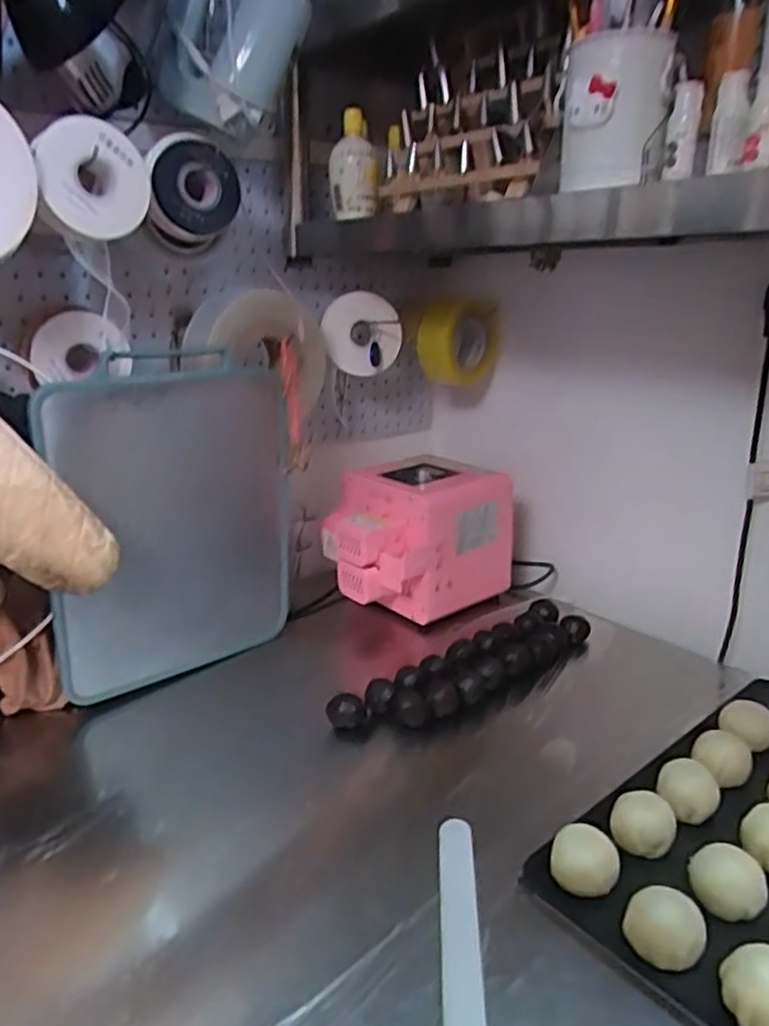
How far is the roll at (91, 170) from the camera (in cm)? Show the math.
Edges: (90, 115), (90, 239)
True span ≈ 11.7 cm
Apparent span = 239 - 115 = 124 px
Focal length ≈ 720 px
Depth = focal length · true span / apparent span = 720 · 11.7 / 124 = 67.9 cm
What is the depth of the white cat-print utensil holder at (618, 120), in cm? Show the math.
Edges: (623, 28), (610, 188)
True span ≈ 12.7 cm
Apparent span = √((623 - 610)² + (188 - 28)²) = 161 px
Depth = focal length · true span / apparent span = 720 · 12.7 / 161 = 56.8 cm
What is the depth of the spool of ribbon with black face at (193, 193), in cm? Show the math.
Edges: (190, 132), (190, 255)
True span ≈ 13.2 cm
Apparent span = 255 - 132 = 123 px
Depth = focal length · true span / apparent span = 720 · 13.2 / 123 = 77.3 cm
